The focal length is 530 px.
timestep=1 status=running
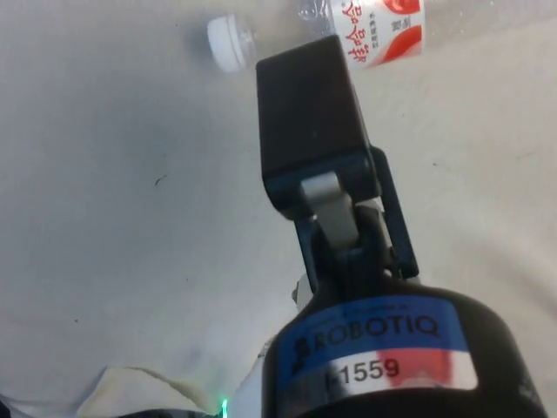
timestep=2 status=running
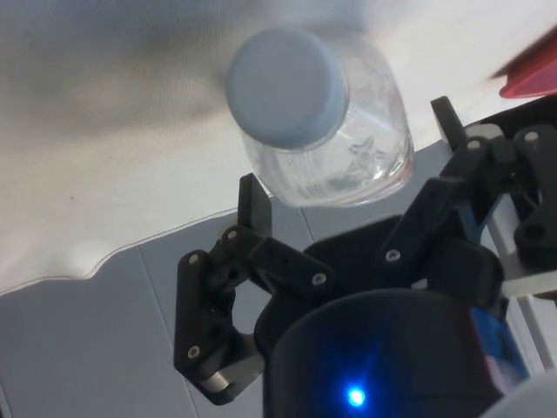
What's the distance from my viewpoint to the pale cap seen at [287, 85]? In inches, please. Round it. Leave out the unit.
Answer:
6
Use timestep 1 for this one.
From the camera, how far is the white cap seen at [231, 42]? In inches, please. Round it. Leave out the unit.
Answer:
12
